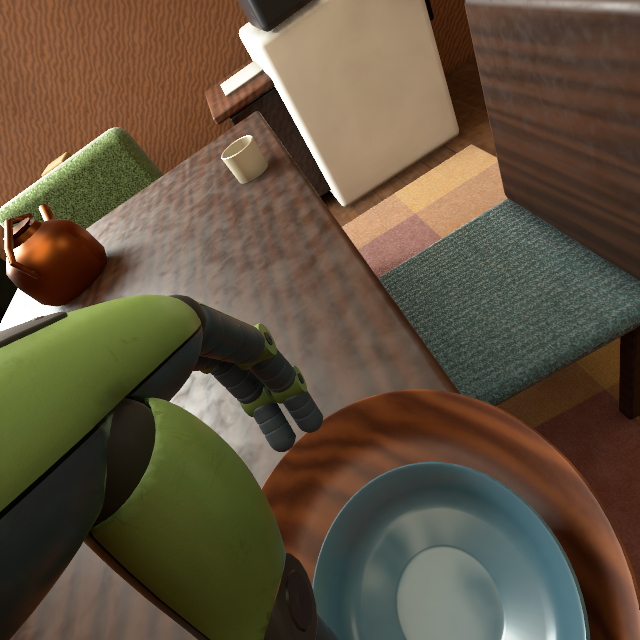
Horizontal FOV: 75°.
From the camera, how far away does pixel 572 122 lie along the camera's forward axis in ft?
2.157

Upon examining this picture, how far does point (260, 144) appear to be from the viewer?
1154 millimetres

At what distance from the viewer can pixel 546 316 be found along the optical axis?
78.5 centimetres

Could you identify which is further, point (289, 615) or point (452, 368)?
point (452, 368)

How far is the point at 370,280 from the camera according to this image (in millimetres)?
589

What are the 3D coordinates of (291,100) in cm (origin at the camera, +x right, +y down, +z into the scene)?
(-12.3, -94.9, 180.4)

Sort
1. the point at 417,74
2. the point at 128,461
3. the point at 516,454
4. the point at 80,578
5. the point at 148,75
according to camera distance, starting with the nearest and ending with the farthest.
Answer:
1. the point at 128,461
2. the point at 516,454
3. the point at 80,578
4. the point at 417,74
5. the point at 148,75

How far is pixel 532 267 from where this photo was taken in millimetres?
869

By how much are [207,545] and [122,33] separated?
2664mm

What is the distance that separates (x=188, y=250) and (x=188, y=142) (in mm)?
1824

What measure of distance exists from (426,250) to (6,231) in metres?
1.017

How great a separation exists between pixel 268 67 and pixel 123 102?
1014 mm

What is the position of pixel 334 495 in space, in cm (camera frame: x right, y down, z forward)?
(1.4, 16.6, 39.4)

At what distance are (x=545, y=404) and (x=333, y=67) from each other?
1.552 metres

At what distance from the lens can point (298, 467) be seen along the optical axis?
15.51 inches

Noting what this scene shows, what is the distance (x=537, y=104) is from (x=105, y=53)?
2.242m

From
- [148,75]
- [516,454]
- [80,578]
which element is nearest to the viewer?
[516,454]

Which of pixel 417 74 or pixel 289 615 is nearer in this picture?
pixel 289 615

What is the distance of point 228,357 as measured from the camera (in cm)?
15.6

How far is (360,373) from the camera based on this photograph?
0.494 meters

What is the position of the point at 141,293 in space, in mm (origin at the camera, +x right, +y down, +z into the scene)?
(-392, -58, 916)

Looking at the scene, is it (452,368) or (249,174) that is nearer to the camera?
(452,368)

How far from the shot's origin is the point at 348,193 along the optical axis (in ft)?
7.021
